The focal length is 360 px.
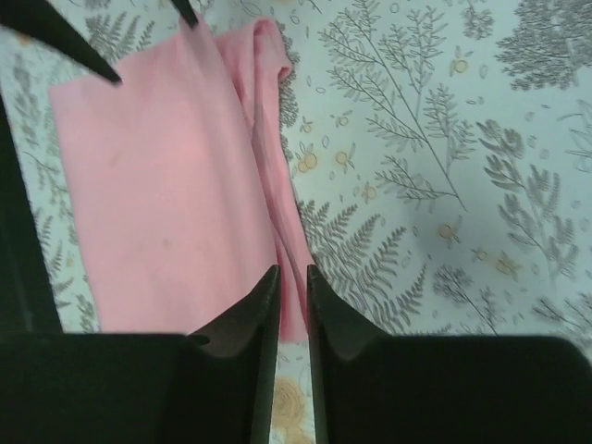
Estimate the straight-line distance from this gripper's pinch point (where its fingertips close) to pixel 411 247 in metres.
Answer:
0.129

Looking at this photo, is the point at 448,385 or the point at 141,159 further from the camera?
the point at 141,159

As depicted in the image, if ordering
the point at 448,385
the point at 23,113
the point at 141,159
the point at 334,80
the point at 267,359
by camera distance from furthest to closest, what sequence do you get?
1. the point at 23,113
2. the point at 141,159
3. the point at 334,80
4. the point at 267,359
5. the point at 448,385

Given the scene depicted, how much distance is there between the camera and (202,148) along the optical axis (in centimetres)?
28.0

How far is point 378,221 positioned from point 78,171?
0.254m

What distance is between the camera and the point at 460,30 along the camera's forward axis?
23.2 cm

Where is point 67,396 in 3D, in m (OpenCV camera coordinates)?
(-0.020, 0.015, 0.031)

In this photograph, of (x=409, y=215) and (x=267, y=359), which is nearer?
(x=267, y=359)

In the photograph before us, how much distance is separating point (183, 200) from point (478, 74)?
0.743ft

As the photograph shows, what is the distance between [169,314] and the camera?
0.292m

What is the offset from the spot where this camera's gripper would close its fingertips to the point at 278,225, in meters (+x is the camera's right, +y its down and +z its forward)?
(-0.012, -0.020, 0.136)

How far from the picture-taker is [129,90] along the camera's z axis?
0.968 ft

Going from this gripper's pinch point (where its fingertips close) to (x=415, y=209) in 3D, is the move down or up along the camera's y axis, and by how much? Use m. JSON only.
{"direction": "up", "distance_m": 0.030}

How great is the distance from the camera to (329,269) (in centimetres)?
27.3

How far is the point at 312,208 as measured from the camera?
0.277 meters

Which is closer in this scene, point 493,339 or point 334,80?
point 493,339

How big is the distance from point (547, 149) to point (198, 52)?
0.816 feet

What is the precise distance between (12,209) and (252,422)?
475 mm

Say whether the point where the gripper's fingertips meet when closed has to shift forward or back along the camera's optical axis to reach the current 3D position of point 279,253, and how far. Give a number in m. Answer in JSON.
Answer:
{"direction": "forward", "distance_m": 0.131}

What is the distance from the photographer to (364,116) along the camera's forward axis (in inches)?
10.16

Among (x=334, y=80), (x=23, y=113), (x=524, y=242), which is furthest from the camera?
(x=23, y=113)

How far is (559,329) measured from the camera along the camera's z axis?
0.219m

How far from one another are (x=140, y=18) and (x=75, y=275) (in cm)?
26.3

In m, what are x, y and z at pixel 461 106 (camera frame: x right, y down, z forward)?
(0.107, -0.077, 0.234)

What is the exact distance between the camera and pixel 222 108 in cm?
26.7

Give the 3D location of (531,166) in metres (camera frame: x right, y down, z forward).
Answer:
(0.144, -0.036, 0.221)

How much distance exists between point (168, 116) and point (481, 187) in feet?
0.771
